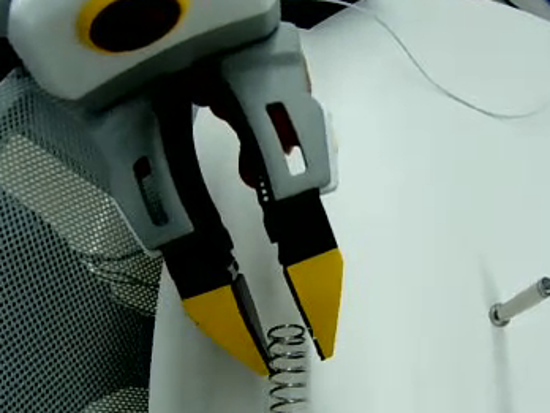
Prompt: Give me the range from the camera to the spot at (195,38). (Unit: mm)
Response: The distance from the camera to the spot at (195,38) is 91 millimeters.

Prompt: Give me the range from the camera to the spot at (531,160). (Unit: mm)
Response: The distance from the camera to the spot at (531,160) is 254 millimeters.

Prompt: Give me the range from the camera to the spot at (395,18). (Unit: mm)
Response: The distance from the camera to the spot at (395,18) is 422 millimeters.

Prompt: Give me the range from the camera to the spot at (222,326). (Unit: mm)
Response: The distance from the camera to the spot at (222,326) is 118 millimeters.

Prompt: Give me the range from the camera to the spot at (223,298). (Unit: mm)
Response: The distance from the camera to the spot at (223,298) is 118 millimeters.

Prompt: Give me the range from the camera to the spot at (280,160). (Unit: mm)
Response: The distance from the camera to the spot at (280,160) is 113 millimeters.

